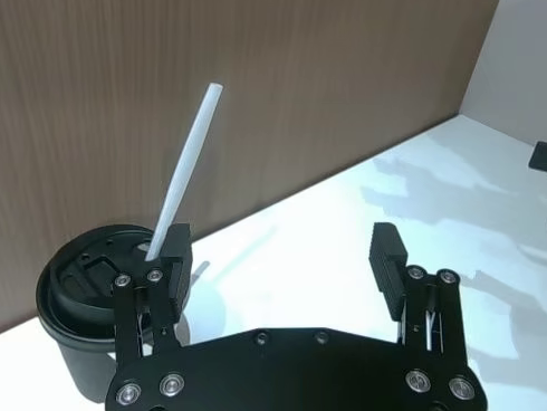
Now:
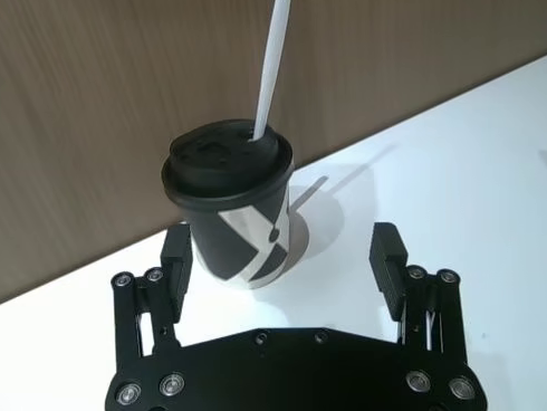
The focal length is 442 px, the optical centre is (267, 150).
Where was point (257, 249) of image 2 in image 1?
hidden
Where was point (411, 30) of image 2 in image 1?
[303, 119]
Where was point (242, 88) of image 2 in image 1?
[134, 174]
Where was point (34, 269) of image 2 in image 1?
out of view
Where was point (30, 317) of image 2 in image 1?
out of view
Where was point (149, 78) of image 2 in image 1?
[28, 166]
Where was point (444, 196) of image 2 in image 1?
[319, 292]
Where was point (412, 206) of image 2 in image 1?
[290, 302]
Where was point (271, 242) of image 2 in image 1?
hidden
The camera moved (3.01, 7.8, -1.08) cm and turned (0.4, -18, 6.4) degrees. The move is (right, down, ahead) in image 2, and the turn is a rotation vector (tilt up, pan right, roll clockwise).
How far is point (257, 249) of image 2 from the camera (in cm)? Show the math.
Same point in image 1: hidden, so can't triangulate
Depth by eye ≈ 28.6 cm
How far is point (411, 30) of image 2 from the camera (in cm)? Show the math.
Same point in image 1: (303, 119)
Lens distortion: small
Corrected for the turn = (303, 119) rotated by (-0.4, 18, -6.4) degrees = (447, 107)
Shift in y = 107 − 30 = 77 px
Pixels from centre = 107 − 150 = -43 px
Depth = (focal length × move down − pixels from centre × move ahead) / shift = (442 × 7.8 − (-43) × (-1.08)) / 77 = (3447.6 − 46.44) / 77 = 3401.16 / 77 = 44.2 cm
